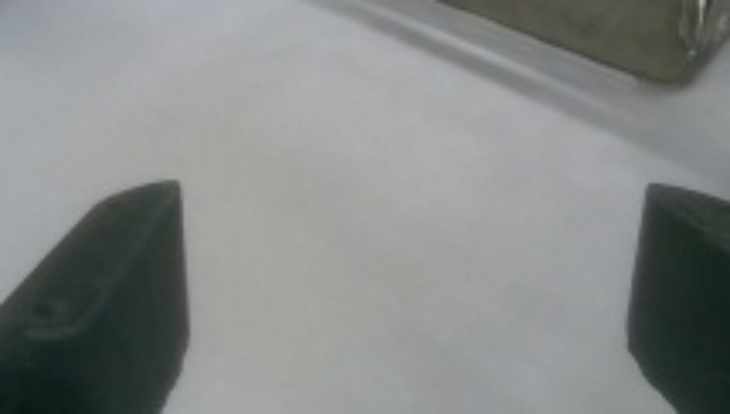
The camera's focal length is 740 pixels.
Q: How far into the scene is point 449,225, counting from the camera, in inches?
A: 8.4
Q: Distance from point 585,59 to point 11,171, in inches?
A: 8.0
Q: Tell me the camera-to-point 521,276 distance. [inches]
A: 7.9
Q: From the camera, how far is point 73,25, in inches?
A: 12.2
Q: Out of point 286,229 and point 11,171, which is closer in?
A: point 286,229
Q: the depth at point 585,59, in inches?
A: 9.7
